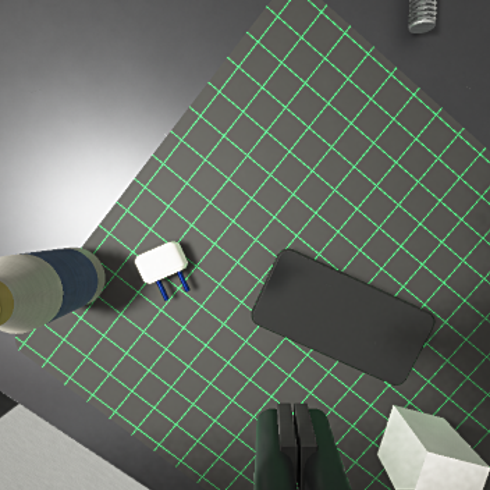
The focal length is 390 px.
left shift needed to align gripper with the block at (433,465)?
No
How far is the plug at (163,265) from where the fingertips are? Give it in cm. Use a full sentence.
The plug at (163,265) is located 19.2 centimeters from the end effector's fingertips.
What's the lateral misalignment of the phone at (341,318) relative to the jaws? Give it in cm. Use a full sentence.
Lining my fingers up with the phone at (341,318) takes a sideways move of 5.5 centimeters to the right.
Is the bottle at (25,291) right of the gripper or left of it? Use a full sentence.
To bring the tool in line with the bottle at (25,291), nudge it left.
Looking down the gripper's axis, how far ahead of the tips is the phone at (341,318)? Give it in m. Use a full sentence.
Counting only the direction the gripper points, the phone at (341,318) is ahead of the jaw tips by 0.181 meters.
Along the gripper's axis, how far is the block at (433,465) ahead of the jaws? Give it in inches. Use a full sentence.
The axial distance from the jaws to the block at (433,465) is 4.8 inches.
